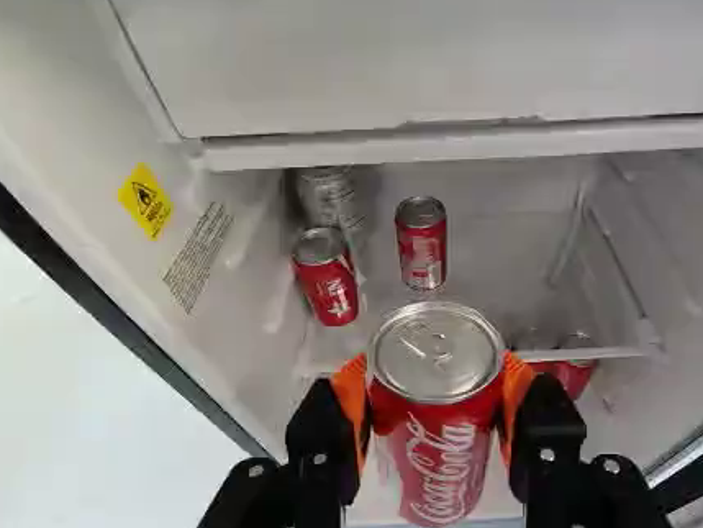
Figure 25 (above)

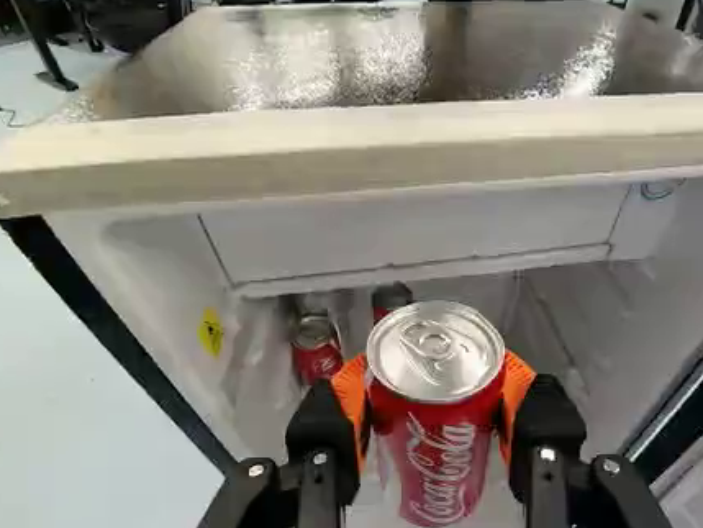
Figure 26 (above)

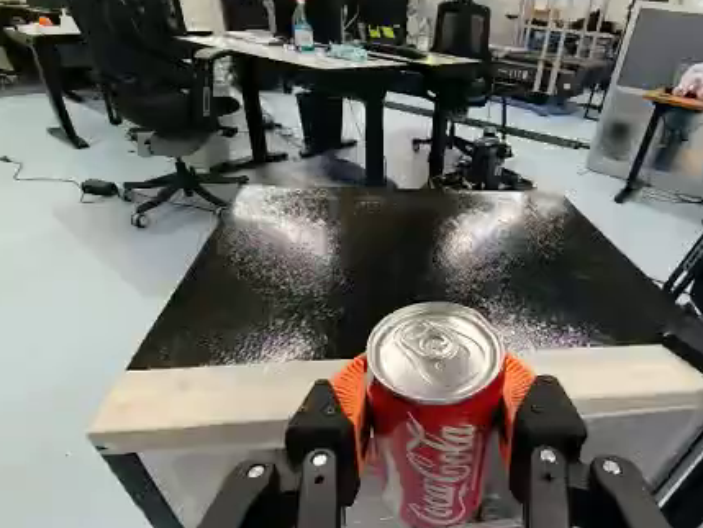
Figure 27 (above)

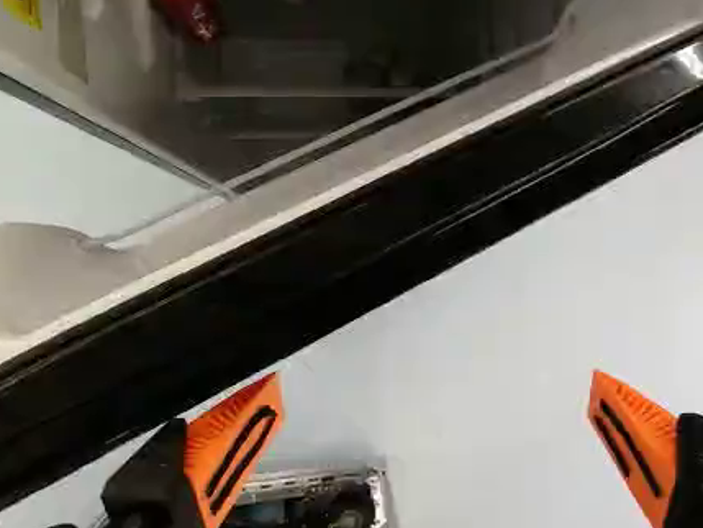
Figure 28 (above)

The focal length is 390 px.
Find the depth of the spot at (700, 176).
93.4 cm.

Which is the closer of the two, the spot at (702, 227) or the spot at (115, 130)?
The spot at (115, 130).

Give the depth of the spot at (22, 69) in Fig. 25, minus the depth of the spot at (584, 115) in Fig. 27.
-480.1 cm.

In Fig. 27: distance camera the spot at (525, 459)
11.3 cm.

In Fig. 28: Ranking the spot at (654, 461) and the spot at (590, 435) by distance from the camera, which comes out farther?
The spot at (590, 435).

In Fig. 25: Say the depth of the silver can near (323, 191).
41.7 cm.

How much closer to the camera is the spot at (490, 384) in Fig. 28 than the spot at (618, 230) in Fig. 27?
128.9 cm.

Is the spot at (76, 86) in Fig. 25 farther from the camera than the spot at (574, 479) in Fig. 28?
No.

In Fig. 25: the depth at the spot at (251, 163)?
27.0 cm.

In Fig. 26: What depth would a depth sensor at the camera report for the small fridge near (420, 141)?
17.7 cm.

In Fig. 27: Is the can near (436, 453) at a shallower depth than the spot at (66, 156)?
Yes.

